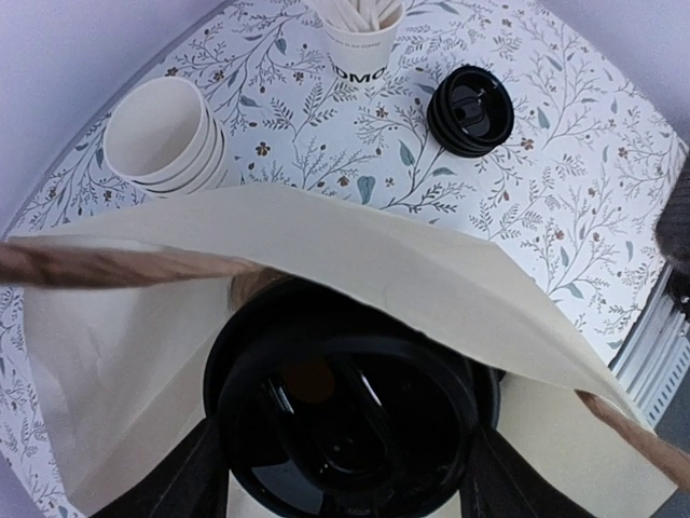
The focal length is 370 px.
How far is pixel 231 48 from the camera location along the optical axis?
42.7 cm

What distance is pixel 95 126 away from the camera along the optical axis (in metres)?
0.415

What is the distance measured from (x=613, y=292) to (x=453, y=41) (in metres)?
0.383

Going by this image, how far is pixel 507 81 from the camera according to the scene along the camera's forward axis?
0.410m

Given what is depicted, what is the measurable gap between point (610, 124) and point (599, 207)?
0.137 m

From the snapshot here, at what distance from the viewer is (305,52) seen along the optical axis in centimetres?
42.1

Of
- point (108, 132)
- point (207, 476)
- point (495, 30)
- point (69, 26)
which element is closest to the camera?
point (207, 476)

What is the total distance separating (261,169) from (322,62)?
0.162 meters

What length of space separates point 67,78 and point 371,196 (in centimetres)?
42.7

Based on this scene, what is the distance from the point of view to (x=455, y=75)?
12.91 inches

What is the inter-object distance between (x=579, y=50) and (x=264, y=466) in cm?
62.9

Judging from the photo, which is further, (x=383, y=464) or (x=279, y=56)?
(x=279, y=56)

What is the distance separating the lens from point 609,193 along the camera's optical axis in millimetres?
382

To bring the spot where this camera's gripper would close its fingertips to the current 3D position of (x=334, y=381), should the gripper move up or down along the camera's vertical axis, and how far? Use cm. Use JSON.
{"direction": "up", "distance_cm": 1.8}

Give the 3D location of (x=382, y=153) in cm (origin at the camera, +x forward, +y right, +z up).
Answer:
(39.4, 4.4, 11.0)

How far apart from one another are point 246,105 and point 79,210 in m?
0.259

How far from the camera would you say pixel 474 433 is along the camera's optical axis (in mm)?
84

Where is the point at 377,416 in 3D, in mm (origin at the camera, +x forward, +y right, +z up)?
(92, 10, -43)

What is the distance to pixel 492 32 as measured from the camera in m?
0.425

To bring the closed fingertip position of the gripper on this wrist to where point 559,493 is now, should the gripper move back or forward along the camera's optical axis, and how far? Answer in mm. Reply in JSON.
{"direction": "back", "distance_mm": 41}

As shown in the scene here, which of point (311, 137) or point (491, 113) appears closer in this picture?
point (491, 113)

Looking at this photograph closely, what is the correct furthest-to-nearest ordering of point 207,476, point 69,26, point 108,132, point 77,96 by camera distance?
point 77,96, point 69,26, point 108,132, point 207,476

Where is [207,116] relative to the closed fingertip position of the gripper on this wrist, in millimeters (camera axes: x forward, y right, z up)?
(155, -101, 155)

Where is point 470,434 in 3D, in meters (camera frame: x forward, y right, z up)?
(0.085, 0.034, -0.047)

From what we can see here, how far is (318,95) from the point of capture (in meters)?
0.409

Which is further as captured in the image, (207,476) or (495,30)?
(495,30)

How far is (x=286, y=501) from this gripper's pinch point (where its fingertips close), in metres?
0.030
